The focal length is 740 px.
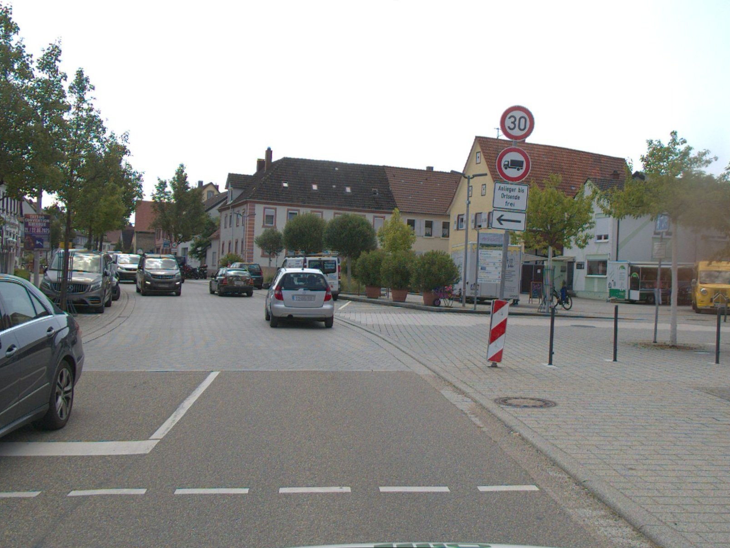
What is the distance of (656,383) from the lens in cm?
1056

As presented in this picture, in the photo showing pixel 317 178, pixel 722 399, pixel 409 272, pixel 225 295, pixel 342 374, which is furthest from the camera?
pixel 317 178

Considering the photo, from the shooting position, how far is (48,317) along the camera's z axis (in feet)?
23.5

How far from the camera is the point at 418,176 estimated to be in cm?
7798

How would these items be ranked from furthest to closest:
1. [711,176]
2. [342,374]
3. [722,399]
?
[711,176]
[342,374]
[722,399]

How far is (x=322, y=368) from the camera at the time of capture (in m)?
11.7

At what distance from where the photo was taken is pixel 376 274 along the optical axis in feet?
114

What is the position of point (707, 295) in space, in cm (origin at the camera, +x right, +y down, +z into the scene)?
(1624, 99, 3434)

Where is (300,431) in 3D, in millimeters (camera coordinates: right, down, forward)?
(-629, 1456, 7210)

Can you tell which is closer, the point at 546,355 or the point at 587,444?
the point at 587,444

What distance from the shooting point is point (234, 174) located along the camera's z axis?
77.4m

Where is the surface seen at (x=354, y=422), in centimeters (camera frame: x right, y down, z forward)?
(-10, 143, 749)

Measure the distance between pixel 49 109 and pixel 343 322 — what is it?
33.3ft

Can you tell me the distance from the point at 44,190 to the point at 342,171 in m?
60.4

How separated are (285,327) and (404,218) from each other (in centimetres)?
5414

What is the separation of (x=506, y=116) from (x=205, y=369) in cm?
644

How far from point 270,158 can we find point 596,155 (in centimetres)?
3253

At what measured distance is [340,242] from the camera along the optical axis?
4065 centimetres

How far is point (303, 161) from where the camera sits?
244ft

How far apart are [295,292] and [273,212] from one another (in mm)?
51010

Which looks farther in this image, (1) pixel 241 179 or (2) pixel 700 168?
(1) pixel 241 179

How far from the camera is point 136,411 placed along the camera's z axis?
814 centimetres

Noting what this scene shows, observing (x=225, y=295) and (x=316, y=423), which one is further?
(x=225, y=295)
